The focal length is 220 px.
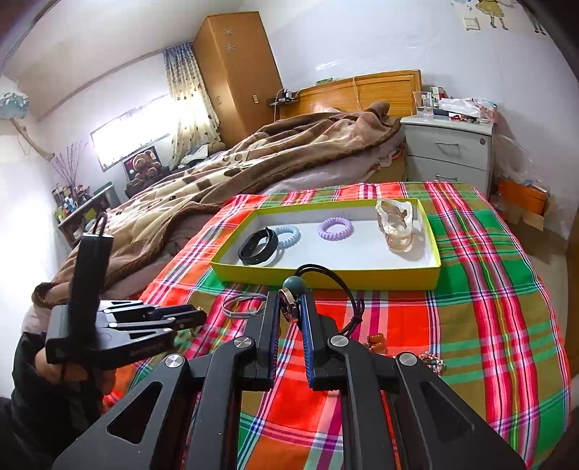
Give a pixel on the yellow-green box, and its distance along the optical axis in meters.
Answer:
(386, 279), 0.202 meters

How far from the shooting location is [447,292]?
0.602ft

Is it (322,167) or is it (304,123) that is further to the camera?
(304,123)

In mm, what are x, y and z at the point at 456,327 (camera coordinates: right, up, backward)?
(155, -78, -151)

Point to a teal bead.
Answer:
[291,284]

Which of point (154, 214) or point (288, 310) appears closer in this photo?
point (288, 310)

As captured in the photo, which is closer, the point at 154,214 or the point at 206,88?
the point at 154,214

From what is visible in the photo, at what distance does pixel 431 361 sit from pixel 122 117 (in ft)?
9.932

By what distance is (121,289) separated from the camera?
48.5 centimetres

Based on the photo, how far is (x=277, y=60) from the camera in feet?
5.562

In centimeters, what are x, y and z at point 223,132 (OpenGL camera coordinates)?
(-74.2, 128.1, -227.8)

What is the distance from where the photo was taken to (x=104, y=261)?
12.3 centimetres

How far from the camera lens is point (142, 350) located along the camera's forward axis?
0.424 ft

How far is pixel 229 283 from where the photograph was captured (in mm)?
291

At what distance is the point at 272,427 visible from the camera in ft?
0.422

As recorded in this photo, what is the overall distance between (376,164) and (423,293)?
28.79 inches

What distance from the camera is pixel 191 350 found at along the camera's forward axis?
0.692 ft

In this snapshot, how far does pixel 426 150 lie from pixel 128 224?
1.249 metres

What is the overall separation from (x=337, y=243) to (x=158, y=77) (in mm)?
2895
